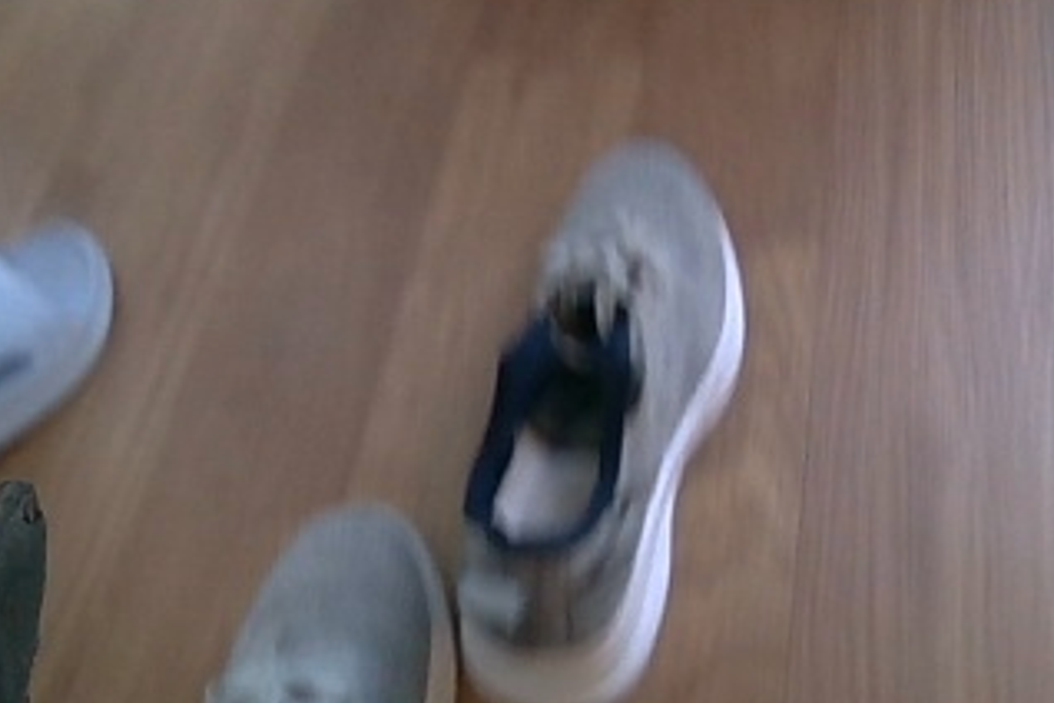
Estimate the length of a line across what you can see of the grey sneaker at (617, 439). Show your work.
True span ≈ 8.4 cm
Opposite edges: (496, 402), (686, 460)
Apparent span = √((686 − 496)² + (460 − 402)²) = 199 px
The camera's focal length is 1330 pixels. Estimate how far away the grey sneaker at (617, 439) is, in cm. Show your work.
Depth = focal length × true span / apparent span = 1330 × 8.4 / 199 = 56.1 cm
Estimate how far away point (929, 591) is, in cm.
53.5
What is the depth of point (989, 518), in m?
0.548
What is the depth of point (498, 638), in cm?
51.9
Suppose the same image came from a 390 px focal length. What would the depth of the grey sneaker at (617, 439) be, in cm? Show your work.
Depth = focal length × true span / apparent span = 390 × 8.4 / 199 = 16.5 cm
